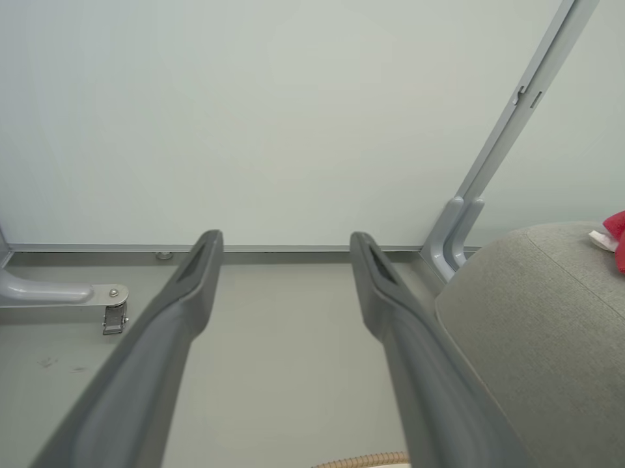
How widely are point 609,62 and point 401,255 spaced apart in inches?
24.42

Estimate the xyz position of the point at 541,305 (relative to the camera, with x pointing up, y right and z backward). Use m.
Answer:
(-0.098, 0.314, -0.465)

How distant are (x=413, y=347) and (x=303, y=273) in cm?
73.5

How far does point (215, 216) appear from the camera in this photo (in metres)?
0.630

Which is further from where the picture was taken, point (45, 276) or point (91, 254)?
point (91, 254)

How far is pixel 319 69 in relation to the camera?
0.512 m

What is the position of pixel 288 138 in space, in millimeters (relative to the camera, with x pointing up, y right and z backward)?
(176, -44, -572)

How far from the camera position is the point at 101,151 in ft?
1.572

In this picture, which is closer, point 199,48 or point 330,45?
point 199,48

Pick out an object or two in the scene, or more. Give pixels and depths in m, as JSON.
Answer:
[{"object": "seat", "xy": [563, 338], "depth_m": 0.436}]

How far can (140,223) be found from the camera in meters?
0.586

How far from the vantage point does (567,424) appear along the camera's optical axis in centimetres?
42.1

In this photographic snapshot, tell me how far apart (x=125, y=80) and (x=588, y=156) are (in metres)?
1.067

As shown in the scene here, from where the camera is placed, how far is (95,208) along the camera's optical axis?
0.537 meters

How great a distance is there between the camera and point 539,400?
1.490 feet

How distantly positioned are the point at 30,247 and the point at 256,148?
48.0 centimetres

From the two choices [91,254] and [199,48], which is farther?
[91,254]

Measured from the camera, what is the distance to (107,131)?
463mm
